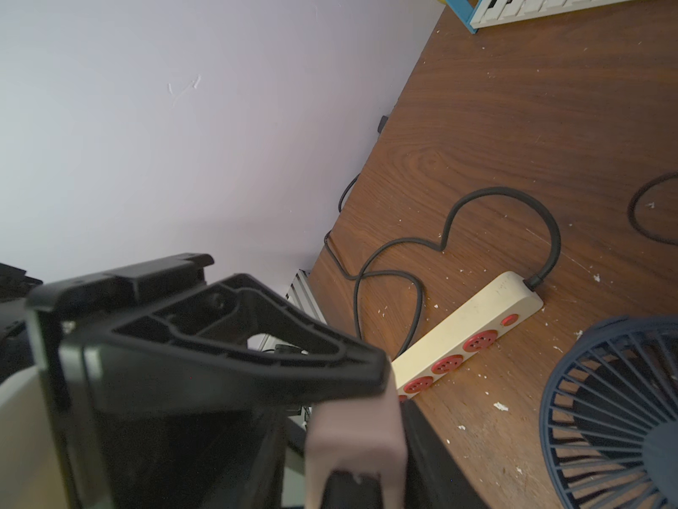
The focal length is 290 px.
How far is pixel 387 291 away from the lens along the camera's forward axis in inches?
17.34

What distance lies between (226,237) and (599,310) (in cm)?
56.6

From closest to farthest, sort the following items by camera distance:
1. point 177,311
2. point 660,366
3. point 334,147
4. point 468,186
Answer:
point 177,311
point 660,366
point 468,186
point 334,147

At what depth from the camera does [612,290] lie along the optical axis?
9.39 inches

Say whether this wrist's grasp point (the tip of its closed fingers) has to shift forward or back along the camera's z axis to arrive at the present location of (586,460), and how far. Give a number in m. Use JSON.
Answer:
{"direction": "forward", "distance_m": 0.072}

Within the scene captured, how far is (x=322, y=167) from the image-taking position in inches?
23.46

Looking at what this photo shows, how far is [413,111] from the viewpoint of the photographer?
513 millimetres

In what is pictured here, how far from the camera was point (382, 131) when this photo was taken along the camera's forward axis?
22.87 inches

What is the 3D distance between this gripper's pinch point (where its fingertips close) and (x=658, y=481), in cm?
16.5

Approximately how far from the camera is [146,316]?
0.266ft

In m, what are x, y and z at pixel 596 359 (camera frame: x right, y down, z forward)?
(0.151, 0.058, 0.171)

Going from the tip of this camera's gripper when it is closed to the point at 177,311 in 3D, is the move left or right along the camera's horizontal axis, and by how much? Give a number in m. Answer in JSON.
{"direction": "left", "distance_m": 0.050}

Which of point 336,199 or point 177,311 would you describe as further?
point 336,199

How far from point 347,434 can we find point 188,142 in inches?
21.52

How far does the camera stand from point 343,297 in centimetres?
52.8

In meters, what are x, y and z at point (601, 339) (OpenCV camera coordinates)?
(0.149, 0.046, 0.166)

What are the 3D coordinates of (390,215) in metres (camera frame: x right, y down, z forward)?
(0.087, -0.061, 0.486)

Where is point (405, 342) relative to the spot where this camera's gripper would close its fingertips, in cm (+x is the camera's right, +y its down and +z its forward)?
(9.1, 5.8, 28.6)

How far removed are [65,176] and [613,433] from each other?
68.4 cm

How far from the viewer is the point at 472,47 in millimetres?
439

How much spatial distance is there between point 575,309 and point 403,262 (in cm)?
21.2

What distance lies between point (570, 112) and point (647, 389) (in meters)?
0.263

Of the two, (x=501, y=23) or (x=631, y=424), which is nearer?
(x=631, y=424)

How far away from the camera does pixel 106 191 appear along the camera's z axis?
472mm

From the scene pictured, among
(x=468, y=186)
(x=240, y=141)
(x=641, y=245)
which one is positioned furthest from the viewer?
(x=240, y=141)

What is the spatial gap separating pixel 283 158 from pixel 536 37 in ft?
1.344

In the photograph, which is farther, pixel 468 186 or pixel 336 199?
pixel 336 199
